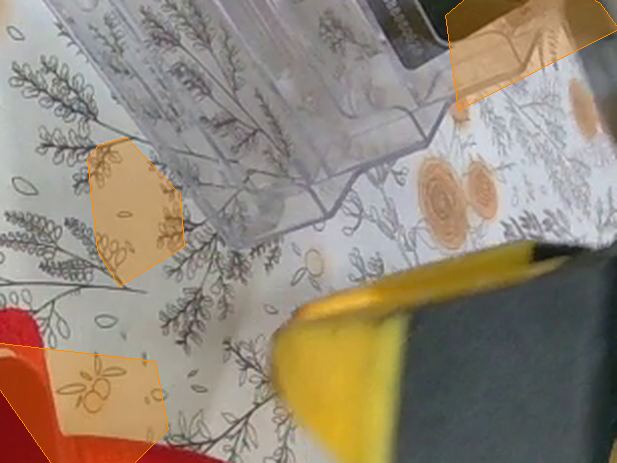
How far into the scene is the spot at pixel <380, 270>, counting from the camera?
11.2 inches

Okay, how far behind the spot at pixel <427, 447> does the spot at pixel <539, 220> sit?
10.6 inches

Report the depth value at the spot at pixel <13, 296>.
6.4 inches

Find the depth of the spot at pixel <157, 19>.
8.4 inches

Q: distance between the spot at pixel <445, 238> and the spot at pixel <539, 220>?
4.2 inches

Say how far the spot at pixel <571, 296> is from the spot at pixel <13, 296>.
4.3 inches

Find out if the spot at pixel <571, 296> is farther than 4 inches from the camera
Yes

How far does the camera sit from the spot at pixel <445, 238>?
12.9 inches

